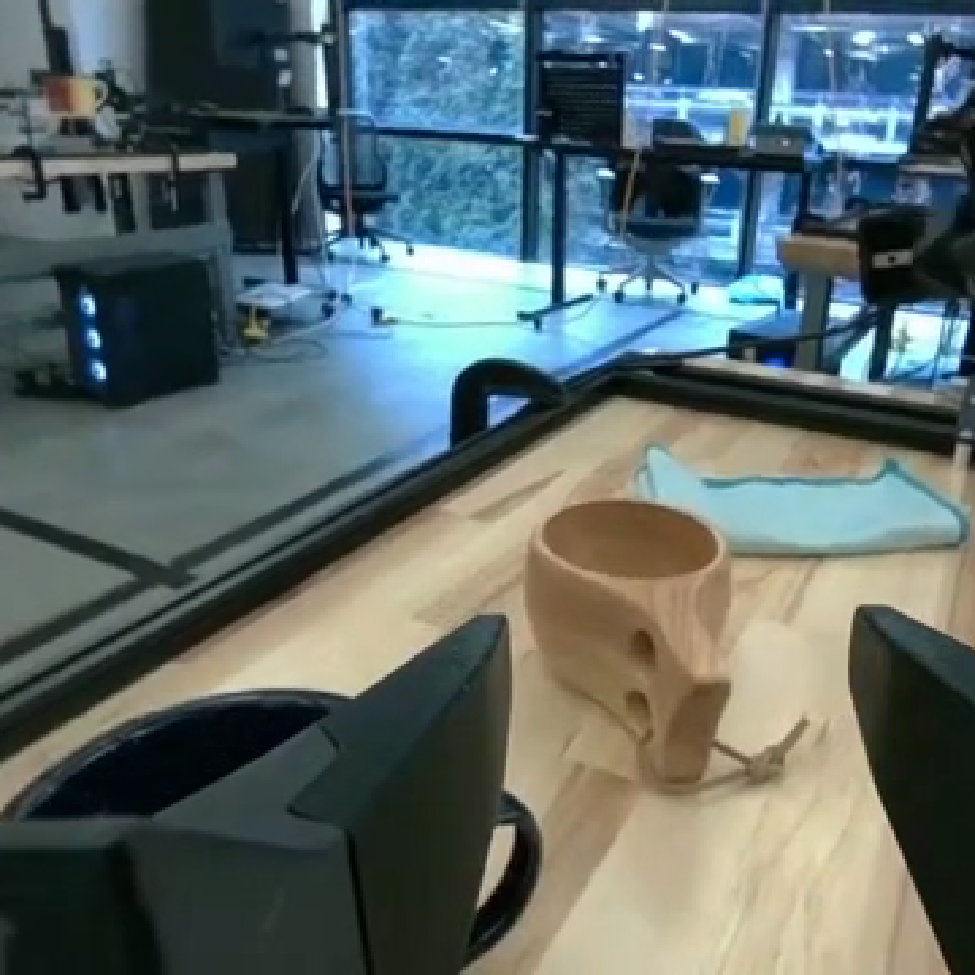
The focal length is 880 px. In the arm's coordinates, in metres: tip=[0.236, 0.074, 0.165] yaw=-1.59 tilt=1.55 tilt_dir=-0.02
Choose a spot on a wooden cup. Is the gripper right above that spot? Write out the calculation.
Wooden cup: at (626, 583)
Spot straight below the gripper: below the picture
Offset right in the picture ≈ 0.010 m
Offset up in the picture ≈ 0.220 m
Picture right, in the arm's axes = (cos(yaw), sin(yaw)) = (cos(-1.59), sin(-1.59)) = (-0.019, -1.000)
Picture up, in the arm's axes = (-sin(yaw), cos(yaw)) = (1.000, -0.019)
Move = offset right · picture right + offset up · picture up = 0.010 · (-0.019, -1.000) + 0.220 · (1.000, -0.019) = (0.220, -0.014) m
Target = tip + move = (0.236, 0.074) + (0.220, -0.014) = (0.456, 0.060) m
Distance to move = √(0.220² + (-0.014)²) = 0.220 m
Lined up (within 0.02 m)? 0.220 ≥ 0.02, so no
